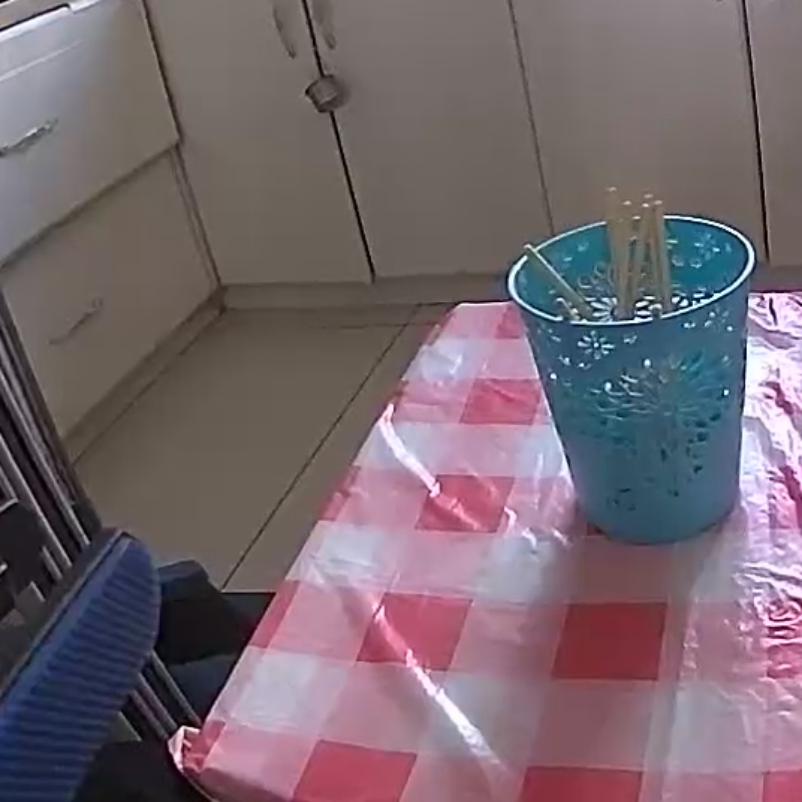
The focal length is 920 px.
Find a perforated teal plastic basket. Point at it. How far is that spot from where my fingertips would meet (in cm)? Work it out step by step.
Where the fingertips would meet: pixel (539, 534), depth ≈ 12.9 cm
Perforated teal plastic basket: pixel (645, 397), depth ≈ 46.8 cm
Ahead = object depth - fingertip depth = 46.8 - 12.9 = 33.9 cm
Right of the fingertips ≈ 5.7 cm
Down from the fingertips ≈ 2.3 cm
Total distance = √(ahead² + right² + down²) = √(33.9² + 5.7² + 2.3²) = 34.5 cm
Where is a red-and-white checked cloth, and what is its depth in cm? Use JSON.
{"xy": [496, 706], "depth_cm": 42.9}
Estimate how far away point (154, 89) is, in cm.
163.2
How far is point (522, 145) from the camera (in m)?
1.55
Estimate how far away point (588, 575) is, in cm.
51.0
